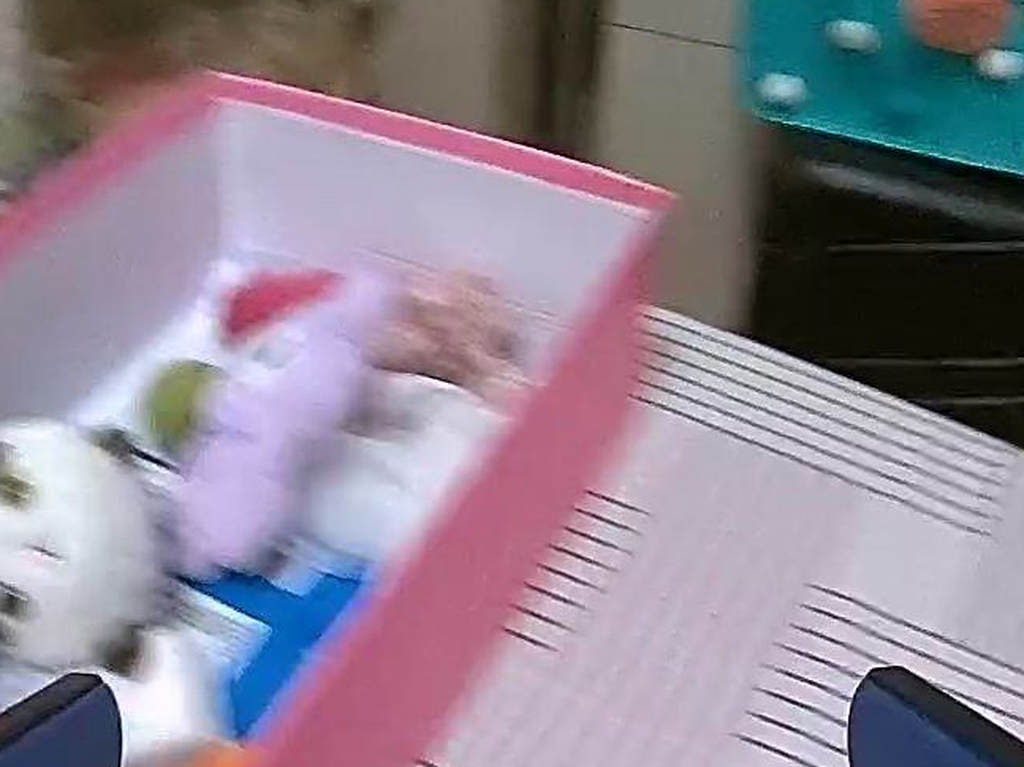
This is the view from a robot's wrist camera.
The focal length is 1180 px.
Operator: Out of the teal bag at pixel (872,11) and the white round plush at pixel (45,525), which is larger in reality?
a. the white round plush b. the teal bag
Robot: b.
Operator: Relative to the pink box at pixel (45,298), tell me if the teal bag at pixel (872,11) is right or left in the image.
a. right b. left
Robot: a.
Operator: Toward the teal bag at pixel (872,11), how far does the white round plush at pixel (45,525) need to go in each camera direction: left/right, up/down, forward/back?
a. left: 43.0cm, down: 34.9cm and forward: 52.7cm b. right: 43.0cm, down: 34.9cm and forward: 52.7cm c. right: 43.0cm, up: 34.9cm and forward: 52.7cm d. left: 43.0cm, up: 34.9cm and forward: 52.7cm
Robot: c.
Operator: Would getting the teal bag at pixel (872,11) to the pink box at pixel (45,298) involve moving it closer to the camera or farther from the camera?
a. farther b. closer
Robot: b.
